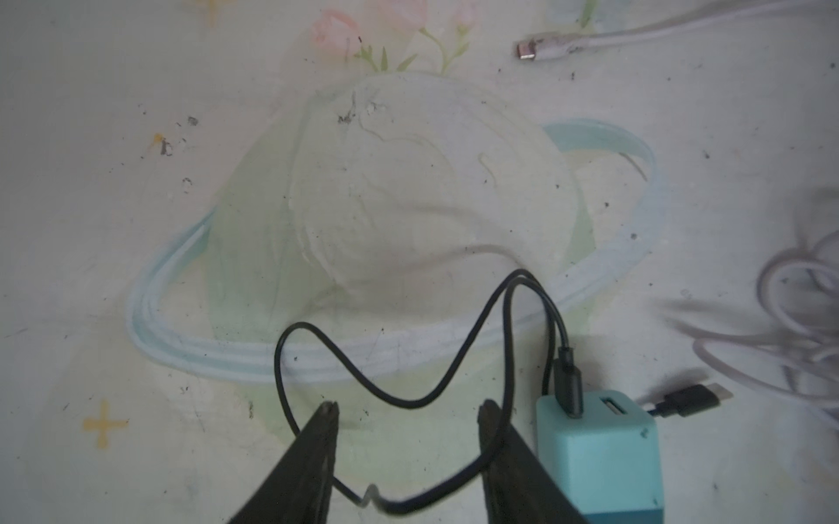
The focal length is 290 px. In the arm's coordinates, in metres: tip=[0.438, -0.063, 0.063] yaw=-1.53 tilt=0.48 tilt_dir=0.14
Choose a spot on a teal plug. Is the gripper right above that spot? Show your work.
Teal plug: at (598, 450)
Going straight down, the gripper lands at: (416, 362)
Error right in the image ~ 0.074 m
Error up in the image ~ -0.023 m
Image right, in the arm's axes = (cos(yaw), sin(yaw)) = (cos(-1.53), sin(-1.53)) = (0.041, -0.999)
Image up, in the arm's axes = (-sin(yaw), cos(yaw)) = (0.999, 0.041)
Move = error right * image right + error up * image up = 0.074 * (0.041, -0.999) + (-0.023) * (0.999, 0.041) = (-0.020, -0.075) m
Target = tip + move = (0.438, -0.063) + (-0.020, -0.075) = (0.418, -0.138) m
Length of the move = sqrt((-0.020)**2 + (-0.075)**2) = 0.078 m
Lined up (within 0.02 m)? 0.078 >= 0.02, so no
